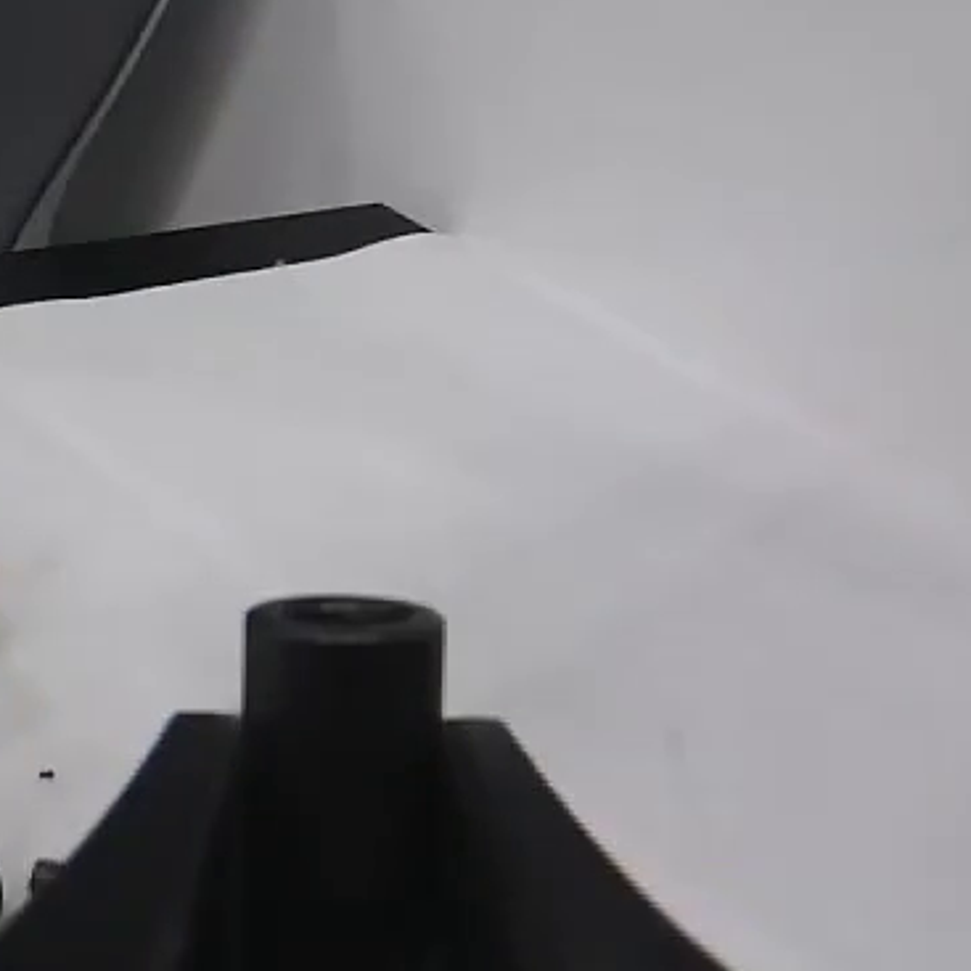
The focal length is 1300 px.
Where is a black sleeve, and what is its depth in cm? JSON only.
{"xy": [345, 652], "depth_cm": 9.3}
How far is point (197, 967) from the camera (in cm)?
8.7
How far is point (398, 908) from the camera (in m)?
0.098
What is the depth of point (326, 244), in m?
0.775
